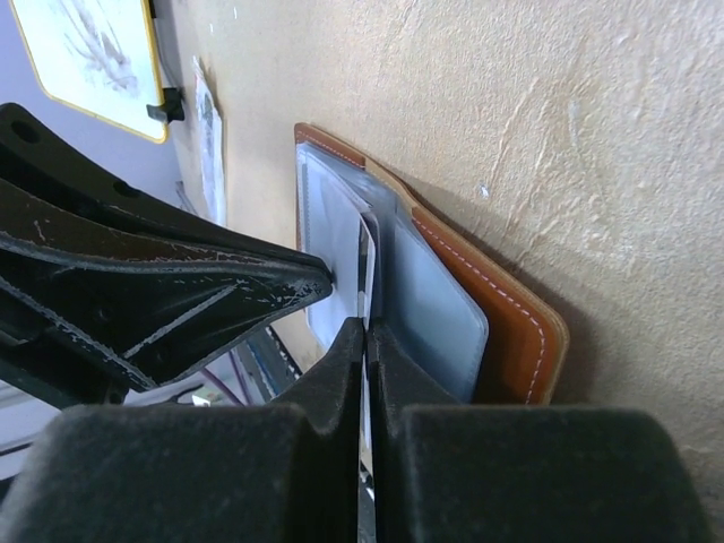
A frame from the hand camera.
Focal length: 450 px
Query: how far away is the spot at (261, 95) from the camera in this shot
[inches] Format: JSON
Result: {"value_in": 9.8}
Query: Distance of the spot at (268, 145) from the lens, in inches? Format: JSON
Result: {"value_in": 10.2}
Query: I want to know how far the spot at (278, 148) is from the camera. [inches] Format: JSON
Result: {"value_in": 9.7}
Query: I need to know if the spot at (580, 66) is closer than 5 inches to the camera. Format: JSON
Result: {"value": true}
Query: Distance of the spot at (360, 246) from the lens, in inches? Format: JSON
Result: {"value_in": 5.8}
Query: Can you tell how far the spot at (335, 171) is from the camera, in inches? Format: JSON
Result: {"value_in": 6.3}
